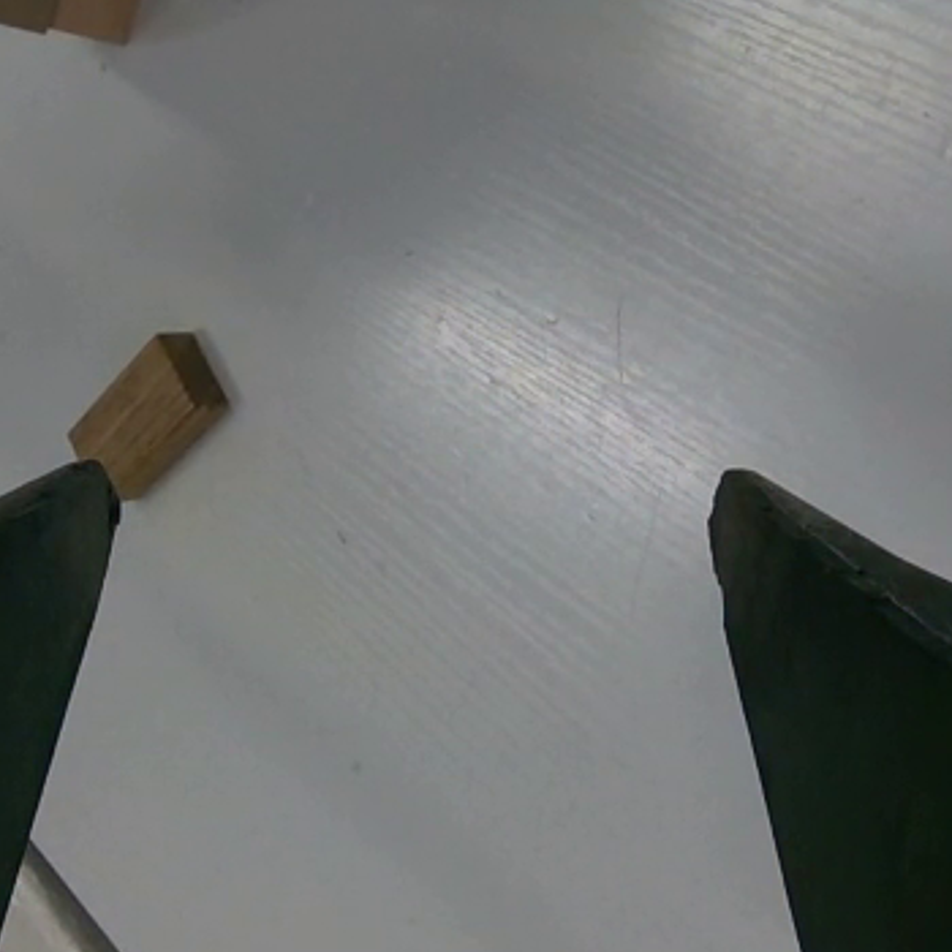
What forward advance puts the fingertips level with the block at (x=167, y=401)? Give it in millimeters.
122 mm
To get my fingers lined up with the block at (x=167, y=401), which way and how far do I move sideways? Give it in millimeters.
Left: 83 mm
